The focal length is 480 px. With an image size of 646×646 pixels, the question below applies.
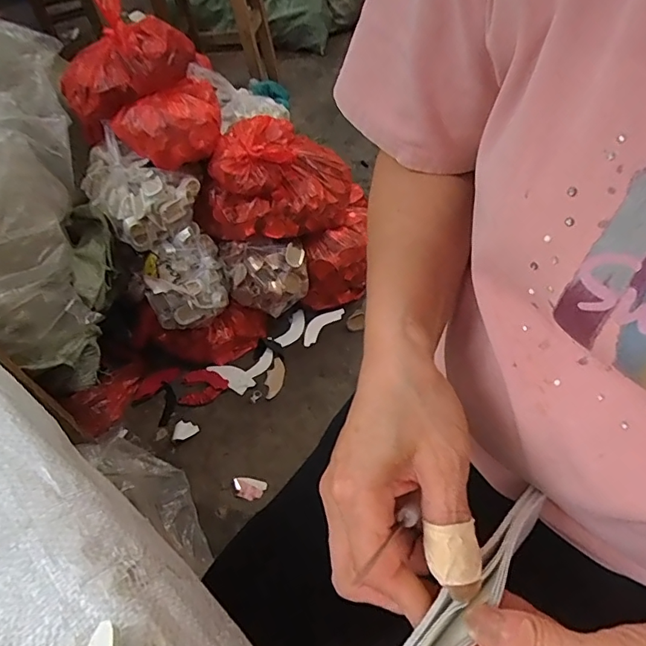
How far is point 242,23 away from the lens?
170.1 cm

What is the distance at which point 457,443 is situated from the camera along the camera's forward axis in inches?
8.03

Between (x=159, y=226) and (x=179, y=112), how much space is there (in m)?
0.229

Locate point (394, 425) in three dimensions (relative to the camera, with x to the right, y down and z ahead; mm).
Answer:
(31, 45, 208)

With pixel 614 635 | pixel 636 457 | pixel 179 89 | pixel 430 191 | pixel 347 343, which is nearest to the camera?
pixel 614 635

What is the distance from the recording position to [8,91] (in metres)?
0.932

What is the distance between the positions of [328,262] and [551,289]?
96.3cm

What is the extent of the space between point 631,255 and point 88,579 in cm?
27.8

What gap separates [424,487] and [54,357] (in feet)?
2.733

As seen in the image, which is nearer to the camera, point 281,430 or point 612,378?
point 612,378

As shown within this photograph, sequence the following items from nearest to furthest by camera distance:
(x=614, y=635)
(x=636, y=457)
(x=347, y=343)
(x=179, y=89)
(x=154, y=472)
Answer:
(x=614, y=635)
(x=636, y=457)
(x=154, y=472)
(x=179, y=89)
(x=347, y=343)

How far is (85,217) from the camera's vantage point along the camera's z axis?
98.7 cm

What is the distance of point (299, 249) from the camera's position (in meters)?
1.093

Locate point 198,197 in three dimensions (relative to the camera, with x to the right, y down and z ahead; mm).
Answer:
(-271, -273, 1038)

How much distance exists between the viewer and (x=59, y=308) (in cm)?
88.3

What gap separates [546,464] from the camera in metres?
0.238

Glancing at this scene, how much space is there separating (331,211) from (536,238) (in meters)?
0.939

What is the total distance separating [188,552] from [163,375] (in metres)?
0.454

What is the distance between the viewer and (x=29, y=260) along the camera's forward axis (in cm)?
82.8

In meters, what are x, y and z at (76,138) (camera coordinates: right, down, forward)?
(-0.505, -0.379, 0.980)

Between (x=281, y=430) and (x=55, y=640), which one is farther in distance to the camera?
(x=281, y=430)

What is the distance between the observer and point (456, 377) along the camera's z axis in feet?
0.936

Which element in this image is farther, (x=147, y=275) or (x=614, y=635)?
(x=147, y=275)
